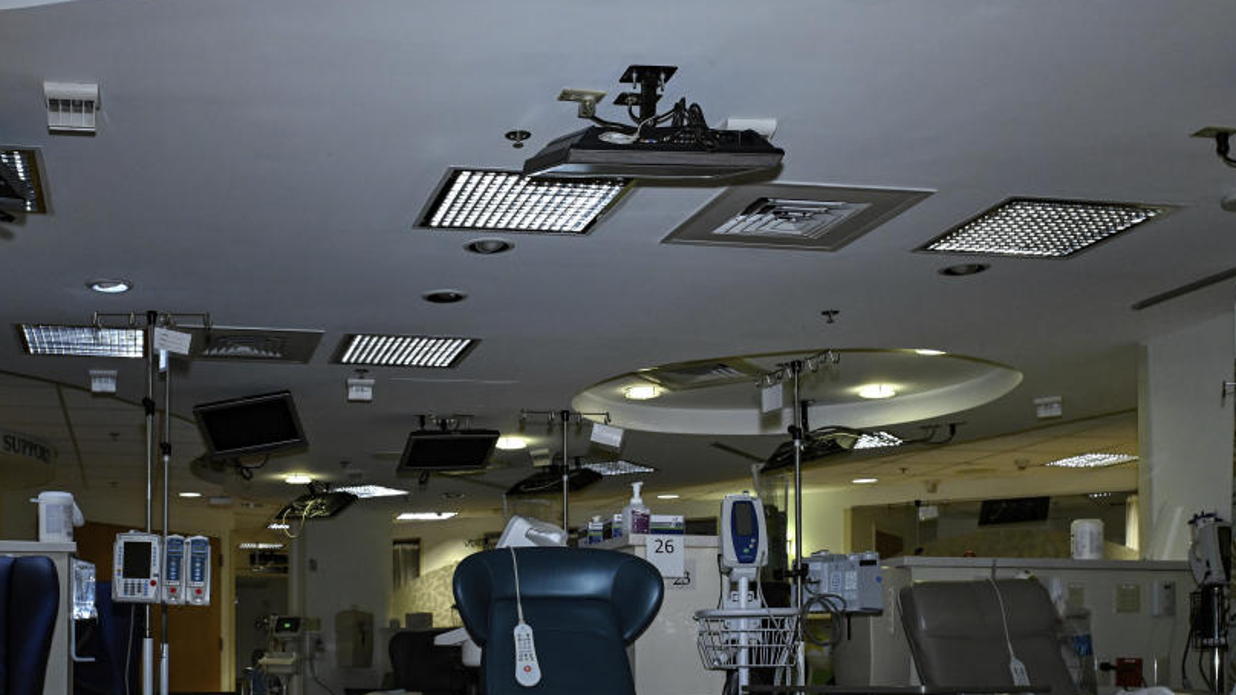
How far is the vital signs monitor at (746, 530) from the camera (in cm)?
530.1
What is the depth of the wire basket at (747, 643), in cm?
512.9
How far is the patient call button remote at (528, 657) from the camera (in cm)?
476.2
